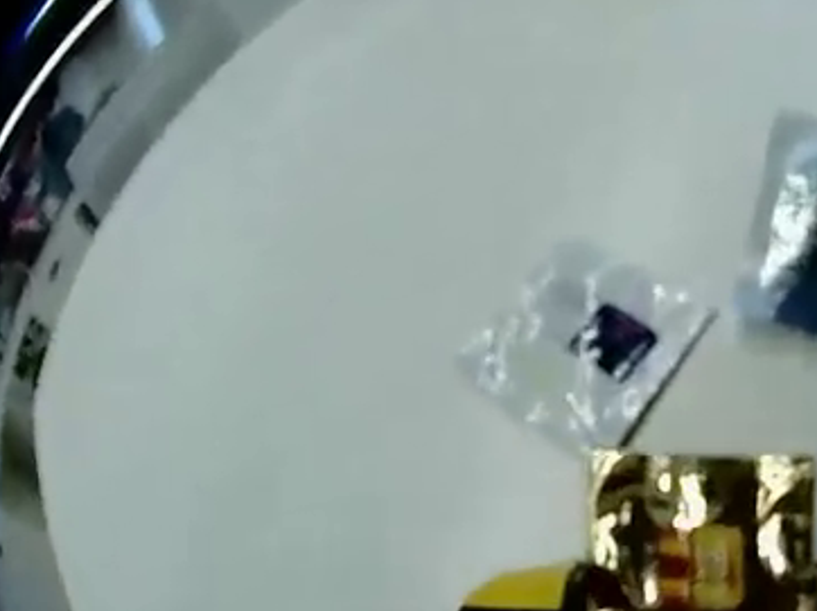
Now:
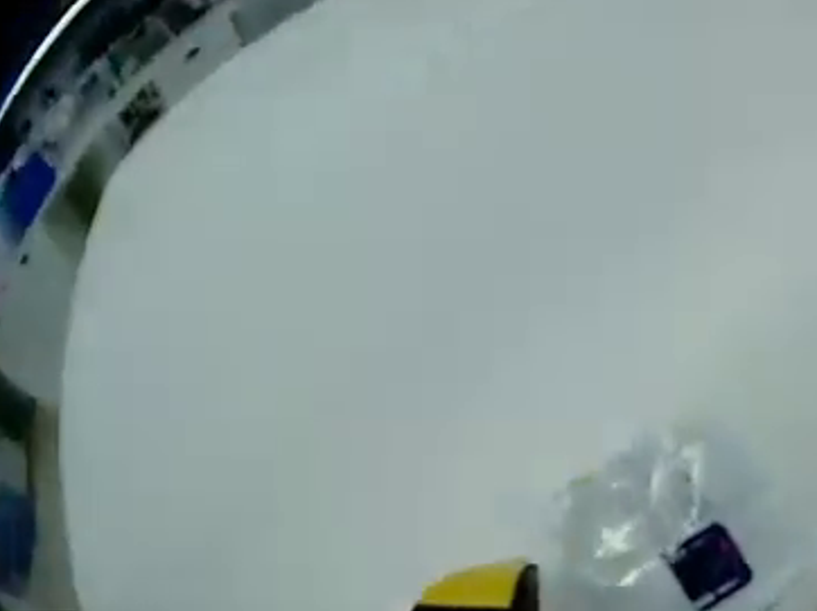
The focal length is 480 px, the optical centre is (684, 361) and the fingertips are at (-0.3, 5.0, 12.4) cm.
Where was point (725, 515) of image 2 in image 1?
[612, 297]
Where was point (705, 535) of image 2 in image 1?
[599, 317]
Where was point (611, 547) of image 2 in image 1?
[522, 357]
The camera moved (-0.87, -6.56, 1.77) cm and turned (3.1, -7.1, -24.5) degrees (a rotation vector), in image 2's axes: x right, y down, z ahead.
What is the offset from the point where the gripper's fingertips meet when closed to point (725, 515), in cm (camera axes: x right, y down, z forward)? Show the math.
Same point in image 1: (612, 297)
Lens distortion: small
Corrected for the turn = (612, 297) rotated by (-3.1, 7.1, 24.5) degrees = (698, 312)
Disparity in y = 312 - 515 = -203 px
Pixels from centre = 312 - 361 = -49 px
Depth = (focal length × move down - pixels from centre × move ahead) / disparity = (480 × (-6.56) - (-49) × 1.77) / (-203) = (-3148.8 - (-86.73)) / (-203) = -3062.07 / (-203) = 15.1 cm
Right of the camera ≈ 1.3 cm
Down from the camera ≈ 5.0 cm
Offset = (right, down, depth) - fingertips = (1.3, 5.0, 15.1) - (-0.3, 5.0, 12.4) = (1.6, 0.0, 2.7) cm
Between the fingers? no
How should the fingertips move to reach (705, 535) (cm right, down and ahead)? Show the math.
Same point in image 1: (599, 317)
Lens distortion: small
Corrected for the turn = (599, 317) rotated by (-3.1, 7.1, 24.5) degrees = (678, 324)
Disparity in y = 324 - 535 = -211 px
Pixels from centre = 324 - 361 = -37 px
Depth = (focal length × move down - pixels from centre × move ahead) / disparity = (480 × (-6.56) - (-37) × 1.77) / (-211) = (-3148.8 - (-65.49)) / (-211) = -3083.31 / (-211) = 14.6 cm
Right of the camera ≈ 0.7 cm
Down from the camera ≈ 5.6 cm
Offset = (right, down, depth) - fingertips = (0.7, 5.6, 14.6) - (-0.3, 5.0, 12.4) = (1.0, 0.6, 2.2) cm
Between the fingers? no
